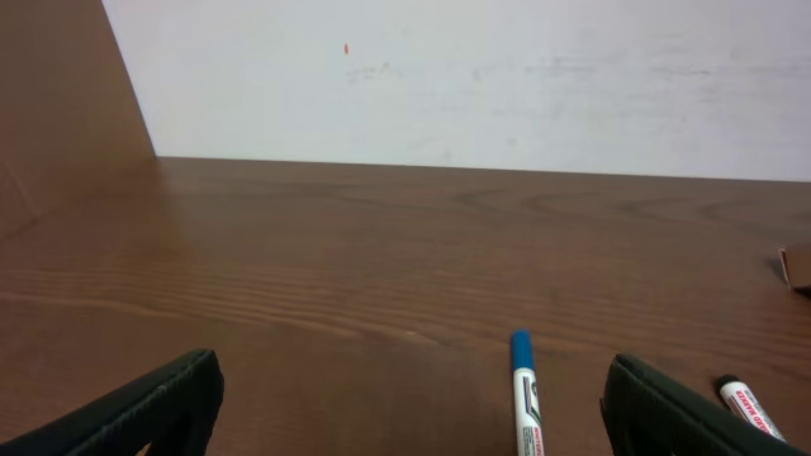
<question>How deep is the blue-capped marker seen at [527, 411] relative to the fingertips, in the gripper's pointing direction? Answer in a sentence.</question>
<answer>The approach-axis offset between the TCP and the blue-capped marker seen at [527, 411] is 0.105 m.</answer>
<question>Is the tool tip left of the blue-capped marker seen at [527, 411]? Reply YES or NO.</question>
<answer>YES</answer>
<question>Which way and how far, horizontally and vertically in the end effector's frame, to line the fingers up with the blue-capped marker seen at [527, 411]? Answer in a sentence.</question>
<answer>In the gripper's frame, pointing the fingers straight at the blue-capped marker seen at [527, 411] calls for a shift of 0.073 m to the right and 0.138 m down.</answer>
